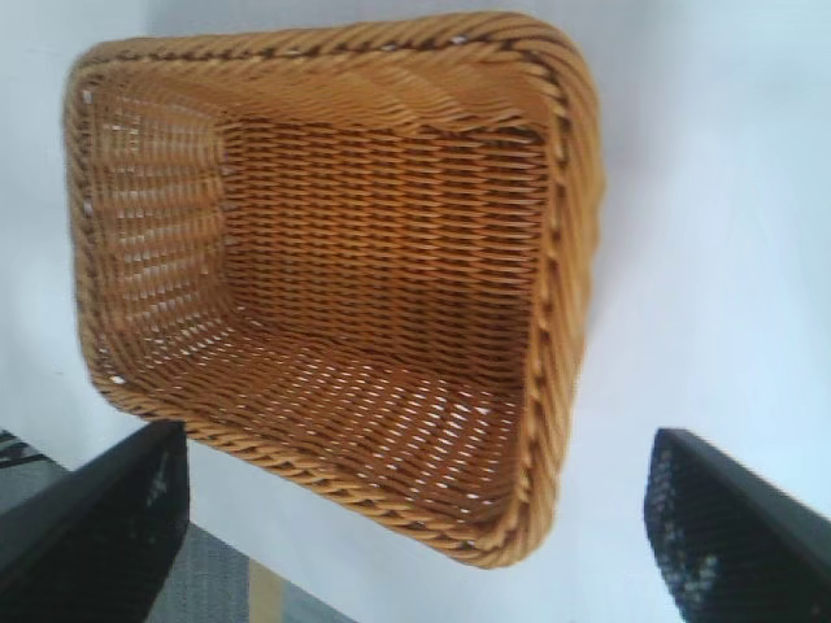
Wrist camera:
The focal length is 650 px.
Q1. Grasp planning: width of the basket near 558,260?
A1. 7.3 inches

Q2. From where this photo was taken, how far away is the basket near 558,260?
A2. 7.8 inches

